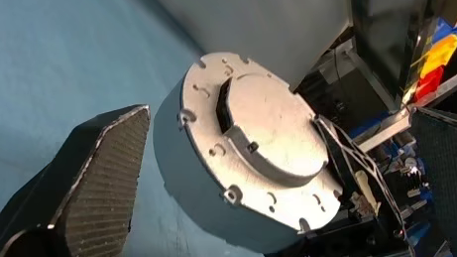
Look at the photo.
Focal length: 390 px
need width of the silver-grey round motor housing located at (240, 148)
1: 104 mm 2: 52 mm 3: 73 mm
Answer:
3
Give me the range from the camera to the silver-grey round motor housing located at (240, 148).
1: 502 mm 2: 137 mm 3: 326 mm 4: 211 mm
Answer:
2
